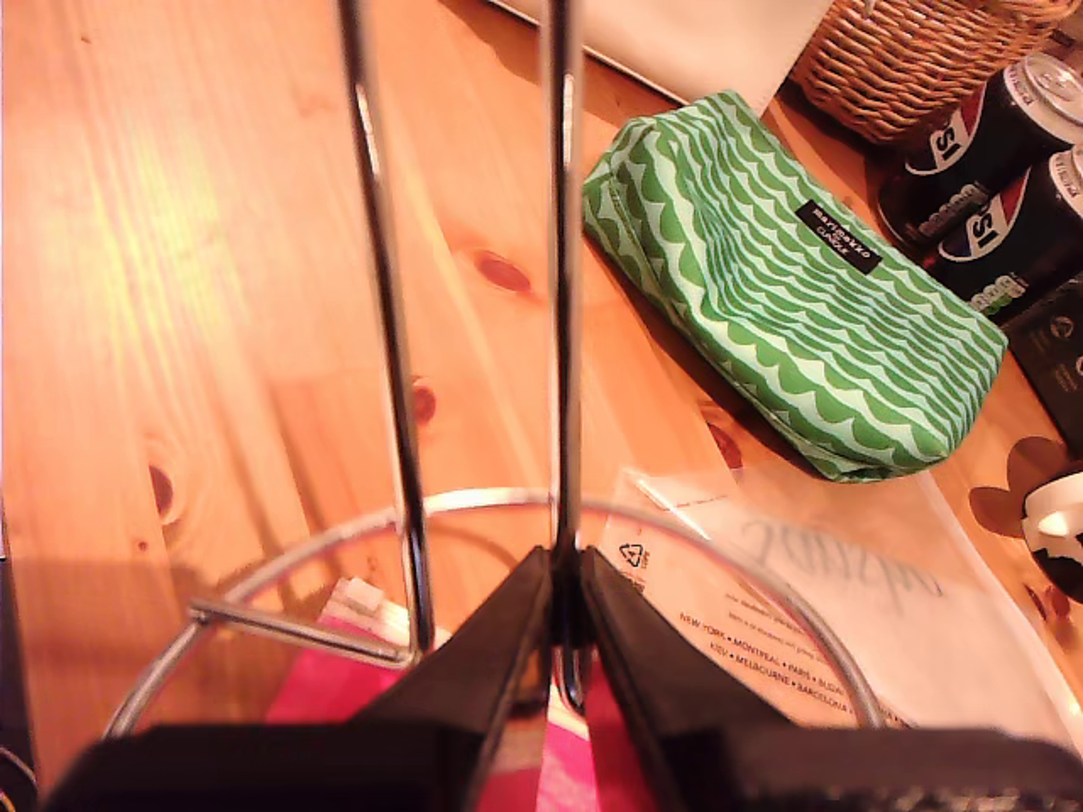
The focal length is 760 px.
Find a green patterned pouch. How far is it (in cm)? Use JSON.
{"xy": [855, 354], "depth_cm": 35.2}
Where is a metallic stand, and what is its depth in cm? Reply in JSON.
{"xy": [836, 655], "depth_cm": 32.2}
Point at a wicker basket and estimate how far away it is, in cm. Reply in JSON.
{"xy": [882, 71], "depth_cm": 46.6}
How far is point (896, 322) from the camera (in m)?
0.388
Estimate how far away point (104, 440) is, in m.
0.257
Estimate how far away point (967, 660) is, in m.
0.345
